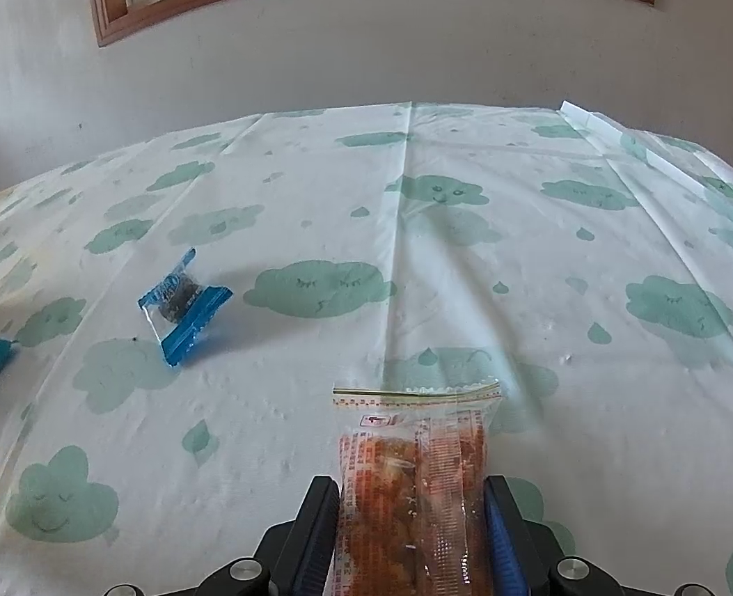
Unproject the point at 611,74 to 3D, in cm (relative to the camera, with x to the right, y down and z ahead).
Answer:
(59.7, -61.1, 86.9)

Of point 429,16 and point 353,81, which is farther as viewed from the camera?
point 353,81

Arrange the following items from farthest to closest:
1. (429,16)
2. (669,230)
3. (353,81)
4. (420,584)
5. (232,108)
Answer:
(232,108) → (353,81) → (429,16) → (669,230) → (420,584)

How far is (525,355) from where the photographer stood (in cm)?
16.1

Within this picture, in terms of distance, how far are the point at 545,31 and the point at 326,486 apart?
3.709ft

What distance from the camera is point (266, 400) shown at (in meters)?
0.16

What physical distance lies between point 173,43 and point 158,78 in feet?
0.40

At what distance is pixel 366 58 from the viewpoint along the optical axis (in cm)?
98.9

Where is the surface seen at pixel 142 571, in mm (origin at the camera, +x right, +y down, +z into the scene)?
(-77, 84, 106)

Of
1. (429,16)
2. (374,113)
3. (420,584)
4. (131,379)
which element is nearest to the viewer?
(420,584)

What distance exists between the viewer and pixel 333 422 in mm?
145

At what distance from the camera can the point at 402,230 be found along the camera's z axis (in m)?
0.24

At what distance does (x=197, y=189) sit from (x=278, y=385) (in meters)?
0.24

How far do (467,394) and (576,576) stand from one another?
7.7 centimetres

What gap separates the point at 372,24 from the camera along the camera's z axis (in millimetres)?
929

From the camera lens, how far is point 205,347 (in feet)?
0.60

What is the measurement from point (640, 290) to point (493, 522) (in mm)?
157

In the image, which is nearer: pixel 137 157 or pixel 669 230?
pixel 669 230

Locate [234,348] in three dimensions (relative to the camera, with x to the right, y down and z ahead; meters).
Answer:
(-0.058, 0.020, 0.180)

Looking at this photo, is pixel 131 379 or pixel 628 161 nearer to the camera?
pixel 131 379

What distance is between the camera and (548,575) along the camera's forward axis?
64mm

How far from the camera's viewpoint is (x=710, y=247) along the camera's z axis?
0.714 feet

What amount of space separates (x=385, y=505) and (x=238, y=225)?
0.695 feet
